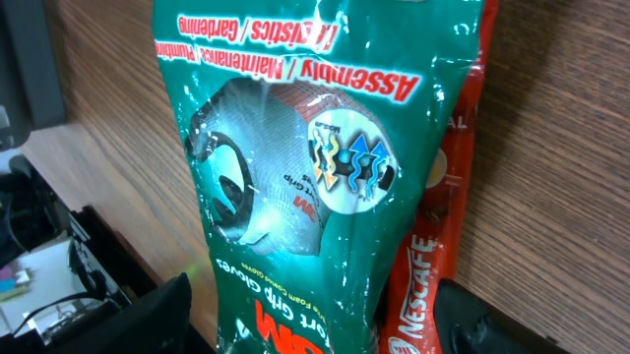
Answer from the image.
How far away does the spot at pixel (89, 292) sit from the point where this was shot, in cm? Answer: 37.0 cm
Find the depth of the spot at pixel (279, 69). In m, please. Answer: 0.095 m
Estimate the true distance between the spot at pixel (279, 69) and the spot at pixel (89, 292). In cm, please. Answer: 40.9 cm
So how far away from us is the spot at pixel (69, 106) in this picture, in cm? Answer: 30.3 cm
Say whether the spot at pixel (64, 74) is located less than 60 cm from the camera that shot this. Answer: Yes
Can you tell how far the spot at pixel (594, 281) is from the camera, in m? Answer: 0.097 m
